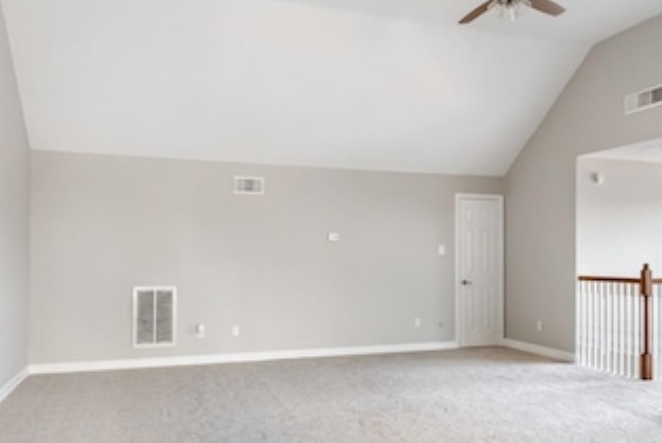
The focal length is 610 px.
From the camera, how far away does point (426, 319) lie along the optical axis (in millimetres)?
8415

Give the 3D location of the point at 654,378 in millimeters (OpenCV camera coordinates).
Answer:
(3451, 1667, 6251)

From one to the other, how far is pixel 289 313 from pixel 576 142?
13.5 ft

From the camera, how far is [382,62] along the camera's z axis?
6.59 metres

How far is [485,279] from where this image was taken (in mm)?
8623

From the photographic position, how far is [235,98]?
22.3 ft

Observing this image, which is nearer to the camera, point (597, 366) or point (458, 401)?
point (458, 401)

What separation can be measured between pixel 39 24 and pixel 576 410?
19.2ft

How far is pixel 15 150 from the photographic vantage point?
6351 mm

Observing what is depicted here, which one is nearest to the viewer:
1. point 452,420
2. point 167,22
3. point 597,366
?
point 452,420

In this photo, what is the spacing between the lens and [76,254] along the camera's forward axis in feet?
23.7

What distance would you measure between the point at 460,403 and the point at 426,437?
1.08 meters

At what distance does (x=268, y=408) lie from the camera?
5.39m

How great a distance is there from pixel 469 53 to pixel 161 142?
3691 mm

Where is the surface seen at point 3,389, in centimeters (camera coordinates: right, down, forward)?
(-295, 152, 586)

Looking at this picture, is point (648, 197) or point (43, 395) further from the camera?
point (648, 197)

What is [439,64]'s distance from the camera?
265 inches

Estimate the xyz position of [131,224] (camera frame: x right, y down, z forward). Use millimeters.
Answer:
(-2310, 33, 7418)

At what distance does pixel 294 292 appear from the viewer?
7.91 m

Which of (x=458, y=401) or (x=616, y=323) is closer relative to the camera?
(x=458, y=401)

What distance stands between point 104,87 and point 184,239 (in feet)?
6.60

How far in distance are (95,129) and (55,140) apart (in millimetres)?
486

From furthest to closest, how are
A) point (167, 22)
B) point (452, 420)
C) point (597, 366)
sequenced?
point (597, 366) > point (167, 22) > point (452, 420)
